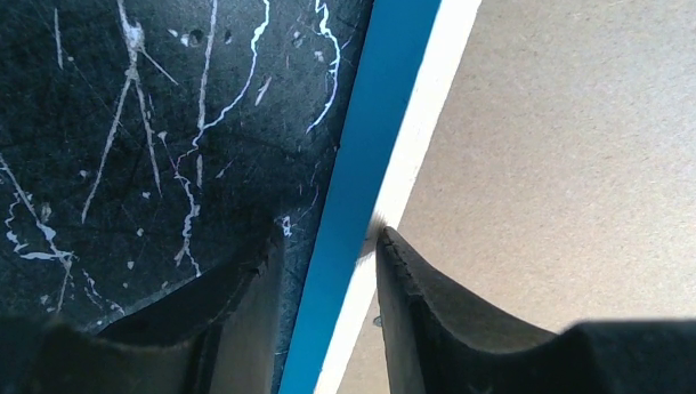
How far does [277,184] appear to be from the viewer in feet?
0.45

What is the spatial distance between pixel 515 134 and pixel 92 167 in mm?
121

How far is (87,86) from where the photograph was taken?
0.09m

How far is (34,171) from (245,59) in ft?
0.15

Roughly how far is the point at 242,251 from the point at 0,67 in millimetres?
60

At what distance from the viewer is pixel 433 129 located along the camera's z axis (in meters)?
0.15

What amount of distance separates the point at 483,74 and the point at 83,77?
0.10 m

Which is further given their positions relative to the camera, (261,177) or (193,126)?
(261,177)

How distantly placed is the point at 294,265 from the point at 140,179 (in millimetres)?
71

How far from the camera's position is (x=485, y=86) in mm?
143

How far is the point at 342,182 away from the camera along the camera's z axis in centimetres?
14.3

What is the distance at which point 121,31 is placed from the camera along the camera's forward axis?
0.278 ft

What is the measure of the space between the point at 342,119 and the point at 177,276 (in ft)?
0.21

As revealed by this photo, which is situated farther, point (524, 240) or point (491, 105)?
point (524, 240)

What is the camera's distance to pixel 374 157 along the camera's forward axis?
13.3 cm

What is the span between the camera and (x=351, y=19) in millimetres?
116

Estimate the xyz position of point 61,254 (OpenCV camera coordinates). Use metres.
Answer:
(-0.063, 0.013, 0.107)

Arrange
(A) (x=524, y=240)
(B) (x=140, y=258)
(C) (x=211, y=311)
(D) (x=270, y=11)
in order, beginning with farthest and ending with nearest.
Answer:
(A) (x=524, y=240) → (B) (x=140, y=258) → (D) (x=270, y=11) → (C) (x=211, y=311)

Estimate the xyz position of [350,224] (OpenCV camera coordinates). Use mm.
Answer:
(1, 8, 150)

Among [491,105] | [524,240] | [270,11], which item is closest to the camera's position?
[270,11]

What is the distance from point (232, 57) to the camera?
10.2cm

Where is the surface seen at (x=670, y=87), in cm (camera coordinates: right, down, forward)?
(10.2, -3.5, 15.6)

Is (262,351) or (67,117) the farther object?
(262,351)
